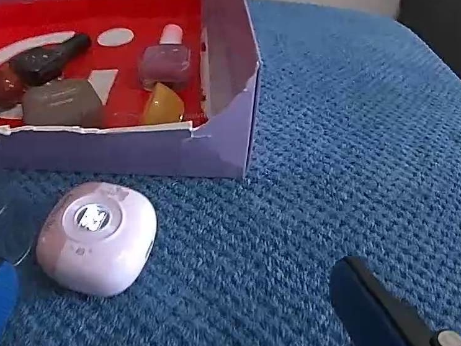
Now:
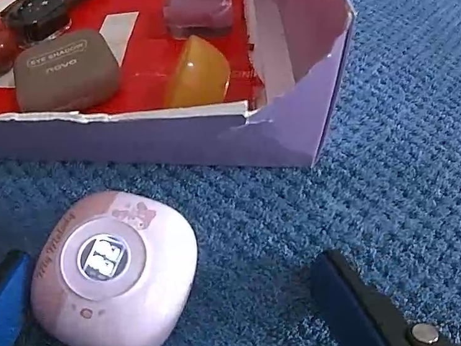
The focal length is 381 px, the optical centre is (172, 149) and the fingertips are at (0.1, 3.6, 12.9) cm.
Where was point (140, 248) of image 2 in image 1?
[118, 212]
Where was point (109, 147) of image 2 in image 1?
[96, 157]
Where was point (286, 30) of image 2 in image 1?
[231, 81]
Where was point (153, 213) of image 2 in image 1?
[127, 194]
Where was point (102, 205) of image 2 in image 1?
[92, 188]
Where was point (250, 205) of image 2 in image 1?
[196, 201]
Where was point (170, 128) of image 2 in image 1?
[140, 140]
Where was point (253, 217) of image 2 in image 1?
[198, 208]
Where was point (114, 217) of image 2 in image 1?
[100, 194]
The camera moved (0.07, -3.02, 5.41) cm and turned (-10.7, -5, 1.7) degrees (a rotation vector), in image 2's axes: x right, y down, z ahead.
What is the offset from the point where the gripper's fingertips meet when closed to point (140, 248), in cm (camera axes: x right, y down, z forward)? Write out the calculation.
Same point in image 1: (118, 212)
Lens distortion: small
Without the rotation = (118, 212) rotated by (10.7, 5, -1.7) degrees = (153, 141)
Shift in y = 141 - 248 = -107 px
Pixels from centre = 141 - 149 = -8 px
Depth = (focal length · move down - pixels from centre · move ahead) / shift = (381 · (-3.02) - (-8) · 5.41) / (-107) = (-1150.62 - (-43.28)) / (-107) = -1107.34 / (-107) = 10.3 cm
Right of the camera = (x - centre x) · depth / focal length = (140 - 172) · 10.3 / 381 = -0.9 cm
Down from the camera = (y - centre y) · depth / focal length = (248 - 149) · 10.3 / 381 = 2.7 cm
From the fingertips = (right, down, depth) - fingertips = (-0.9, 2.7, 10.3) - (0.1, 3.6, 12.9) = (-1.0, -0.9, -2.6) cm
Would the fingertips close on that exact spot? maybe
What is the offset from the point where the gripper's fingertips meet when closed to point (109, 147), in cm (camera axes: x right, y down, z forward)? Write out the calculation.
Same point in image 1: (96, 157)
Lens distortion: small
Without the rotation = (96, 157) rotated by (10.7, 5, -1.7) degrees = (129, 87)
Shift in y = 87 - 147 = -60 px
Pixels from centre = 87 - 149 = -62 px
Depth = (focal length · move down - pixels from centre · move ahead) / shift = (381 · (-3.02) - (-62) · 5.41) / (-60) = (-1150.62 - (-335.42)) / (-60) = -815.2 / (-60) = 13.6 cm
Right of the camera = (x - centre x) · depth / focal length = (109 - 172) · 13.6 / 381 = -2.2 cm
Down from the camera = (y - centre y) · depth / focal length = (147 - 149) · 13.6 / 381 = -0.1 cm
From the fingertips = (right, down, depth) - fingertips = (-2.2, -0.1, 13.6) - (0.1, 3.6, 12.9) = (-2.3, -3.7, 0.7) cm
Would the fingertips close on that exact spot? no
